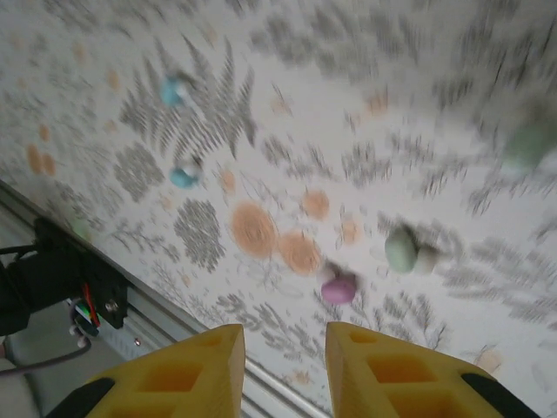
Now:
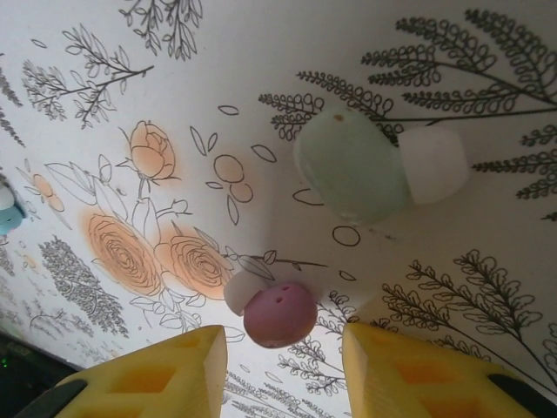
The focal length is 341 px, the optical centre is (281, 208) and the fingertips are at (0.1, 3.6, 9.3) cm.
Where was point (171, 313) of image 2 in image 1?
[260, 271]
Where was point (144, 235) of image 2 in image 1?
[278, 229]
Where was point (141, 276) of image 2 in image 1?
[257, 246]
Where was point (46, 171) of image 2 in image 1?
[238, 174]
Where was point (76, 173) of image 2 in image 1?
[259, 186]
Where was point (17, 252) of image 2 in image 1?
[160, 194]
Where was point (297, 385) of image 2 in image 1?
[315, 329]
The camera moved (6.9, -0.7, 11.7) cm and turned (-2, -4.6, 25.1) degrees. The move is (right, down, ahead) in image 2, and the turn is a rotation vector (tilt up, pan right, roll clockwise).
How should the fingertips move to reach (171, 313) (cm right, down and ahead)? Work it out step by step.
In image 1: (260, 271)
Lens distortion: small
With the camera's turn undone = (260, 271) rotated by (2, 4.6, -25.1) degrees = (313, 256)
Shift in x = 313 - 171 = 142 px
Pixels from centre = 313 - 281 = 32 px
Depth = (focal length * move right - pixels from centre * move ahead) / shift = (341 * 6.9 - 32 * 11.7) / 142 = (2352.9 - 374.4) / 142 = 1978.5 / 142 = 13.9 cm
Right of the camera = (x - centre x) * depth / focal length = (171 - 281) * 13.9 / 341 = -4.5 cm
Down from the camera = (y - centre y) * depth / focal length = (313 - 208) * 13.9 / 341 = 4.3 cm
From the fingertips = (right, down, depth) - fingertips = (-4.5, 4.3, 13.9) - (0.1, 3.6, 9.3) = (-4.6, 0.7, 4.6) cm
Between the fingers? no
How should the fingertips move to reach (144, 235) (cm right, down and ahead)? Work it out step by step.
In image 1: (278, 229)
Lens distortion: small
With the camera's turn undone = (278, 229) rotated by (2, 4.6, -25.1) degrees = (311, 211)
Shift in x = 311 - 144 = 167 px
Pixels from centre = 311 - 281 = 30 px
Depth = (focal length * move right - pixels from centre * move ahead) / shift = (341 * 6.9 - 30 * 11.7) / 167 = (2352.9 - 351) / 167 = 2001.9 / 167 = 12.0 cm
Right of the camera = (x - centre x) * depth / focal length = (144 - 281) * 12.0 / 341 = -4.8 cm
Down from the camera = (y - centre y) * depth / focal length = (235 - 208) * 12.0 / 341 = 1.0 cm
From the fingertips = (right, down, depth) - fingertips = (-4.8, 1.0, 12.0) - (0.1, 3.6, 9.3) = (-4.9, -2.6, 2.7) cm
Between the fingers? no
